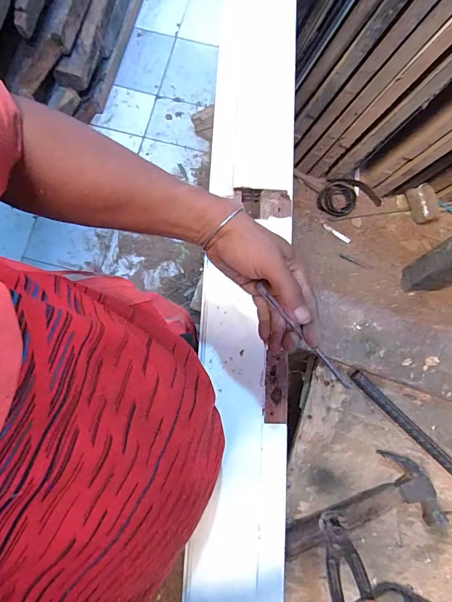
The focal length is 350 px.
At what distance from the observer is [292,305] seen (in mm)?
311

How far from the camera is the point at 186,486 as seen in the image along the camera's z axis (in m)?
0.29

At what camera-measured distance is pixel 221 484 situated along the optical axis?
1.535ft

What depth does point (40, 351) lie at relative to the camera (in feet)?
0.64

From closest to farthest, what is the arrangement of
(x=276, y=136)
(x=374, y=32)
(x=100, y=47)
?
(x=374, y=32)
(x=100, y=47)
(x=276, y=136)

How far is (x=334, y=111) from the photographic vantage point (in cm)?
103.9

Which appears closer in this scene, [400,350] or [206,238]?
[206,238]

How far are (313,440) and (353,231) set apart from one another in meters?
0.97

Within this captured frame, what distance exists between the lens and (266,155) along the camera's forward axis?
86.58 inches

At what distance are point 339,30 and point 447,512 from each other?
99.2 cm

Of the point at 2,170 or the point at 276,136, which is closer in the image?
the point at 2,170

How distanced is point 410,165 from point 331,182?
11.34 inches

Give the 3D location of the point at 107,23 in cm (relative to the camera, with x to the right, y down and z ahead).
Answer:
(-45.3, -106.4, 134.8)

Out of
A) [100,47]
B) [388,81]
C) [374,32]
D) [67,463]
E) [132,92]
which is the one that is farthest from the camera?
[132,92]

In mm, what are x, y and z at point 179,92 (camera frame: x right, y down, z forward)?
(-196, -884, 1487)

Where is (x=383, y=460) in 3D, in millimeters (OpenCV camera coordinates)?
(244, 247, 545)

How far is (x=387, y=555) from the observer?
524 mm

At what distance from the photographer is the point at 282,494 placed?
47.6 centimetres

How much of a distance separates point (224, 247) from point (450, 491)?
1.736 feet

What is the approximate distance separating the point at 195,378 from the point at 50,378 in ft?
0.57

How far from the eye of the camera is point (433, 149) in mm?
1040

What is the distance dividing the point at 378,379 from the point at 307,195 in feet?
3.07

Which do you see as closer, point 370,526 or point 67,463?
point 67,463
